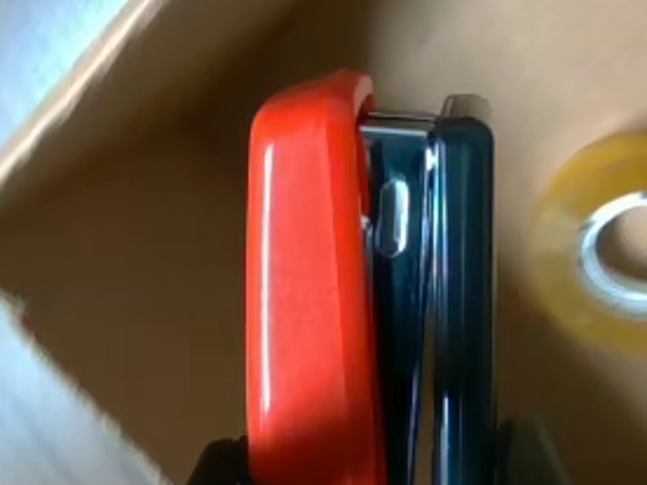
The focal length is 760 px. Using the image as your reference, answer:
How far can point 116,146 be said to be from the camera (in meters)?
0.17

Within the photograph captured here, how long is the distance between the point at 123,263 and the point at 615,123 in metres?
0.12

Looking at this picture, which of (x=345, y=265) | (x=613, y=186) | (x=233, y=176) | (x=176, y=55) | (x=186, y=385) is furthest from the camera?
(x=233, y=176)

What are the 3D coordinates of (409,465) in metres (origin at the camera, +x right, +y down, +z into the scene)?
(0.009, 0.023, 0.077)

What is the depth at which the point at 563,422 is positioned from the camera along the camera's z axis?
0.745 feet

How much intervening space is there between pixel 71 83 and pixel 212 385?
0.08m

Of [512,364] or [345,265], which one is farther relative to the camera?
[512,364]

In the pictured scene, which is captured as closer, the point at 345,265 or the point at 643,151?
the point at 345,265

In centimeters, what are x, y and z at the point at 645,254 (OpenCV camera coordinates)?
(8.6, 0.3, 19.8)

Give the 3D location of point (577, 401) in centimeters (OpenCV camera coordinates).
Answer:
(7.6, 4.7, 22.3)

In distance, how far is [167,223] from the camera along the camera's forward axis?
0.604ft

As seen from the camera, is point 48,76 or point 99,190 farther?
point 48,76

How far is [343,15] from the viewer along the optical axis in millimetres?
196

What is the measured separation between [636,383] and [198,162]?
0.457ft

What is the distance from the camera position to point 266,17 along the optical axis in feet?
0.59

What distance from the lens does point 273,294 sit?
0.241 feet

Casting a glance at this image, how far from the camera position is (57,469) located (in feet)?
0.96

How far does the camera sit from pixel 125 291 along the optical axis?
0.16 meters

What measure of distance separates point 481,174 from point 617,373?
0.548 feet

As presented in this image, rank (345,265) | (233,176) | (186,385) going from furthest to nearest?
(233,176) > (186,385) > (345,265)

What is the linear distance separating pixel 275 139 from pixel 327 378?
23 mm

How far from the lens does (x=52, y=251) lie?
152mm

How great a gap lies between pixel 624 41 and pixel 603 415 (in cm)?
10.9
